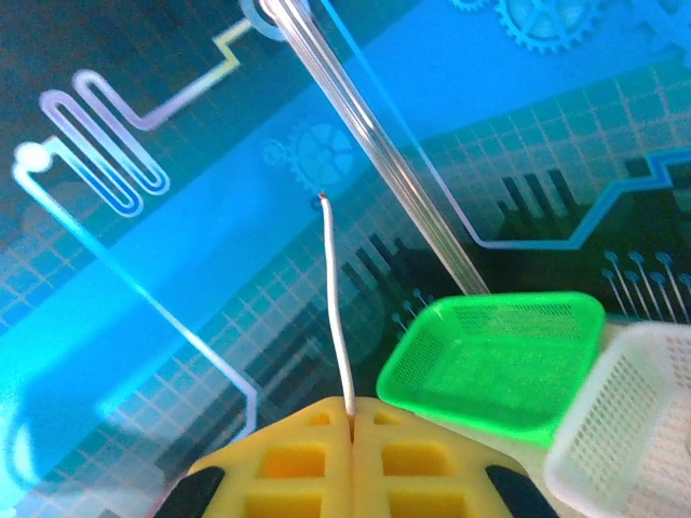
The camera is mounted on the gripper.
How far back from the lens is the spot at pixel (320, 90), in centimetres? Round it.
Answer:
Approximately 79 centimetres.
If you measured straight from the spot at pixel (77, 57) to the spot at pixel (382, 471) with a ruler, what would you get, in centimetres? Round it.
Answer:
Approximately 75 centimetres.
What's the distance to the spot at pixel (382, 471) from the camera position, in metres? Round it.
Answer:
Approximately 0.06 metres.
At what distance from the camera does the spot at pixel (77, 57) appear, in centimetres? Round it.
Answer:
Approximately 61 centimetres.
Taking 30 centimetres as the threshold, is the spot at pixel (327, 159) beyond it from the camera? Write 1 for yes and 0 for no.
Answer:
1
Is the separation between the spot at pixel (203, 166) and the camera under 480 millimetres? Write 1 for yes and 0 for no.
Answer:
0
